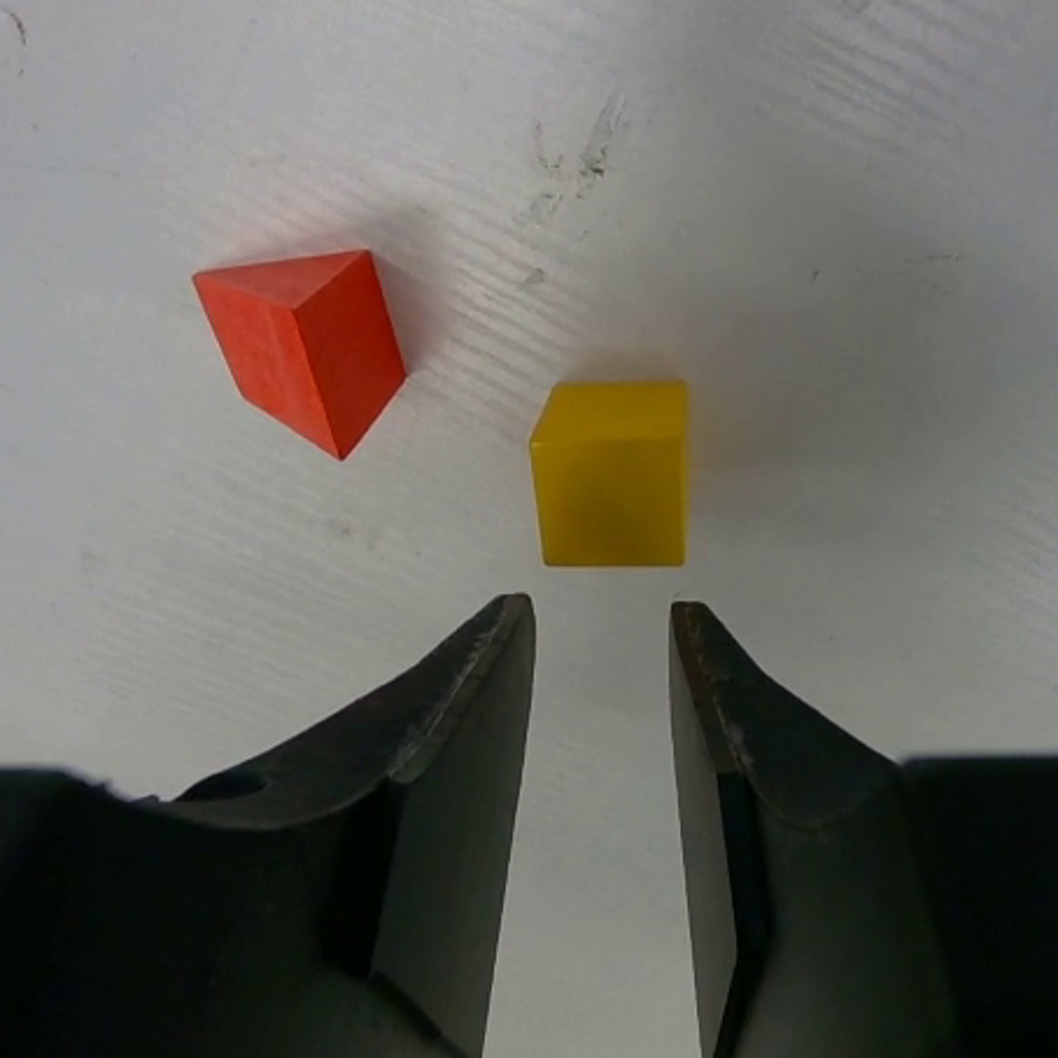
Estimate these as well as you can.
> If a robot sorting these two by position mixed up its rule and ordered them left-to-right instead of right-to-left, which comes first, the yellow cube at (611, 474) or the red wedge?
the red wedge
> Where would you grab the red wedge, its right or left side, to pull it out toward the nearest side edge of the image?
left
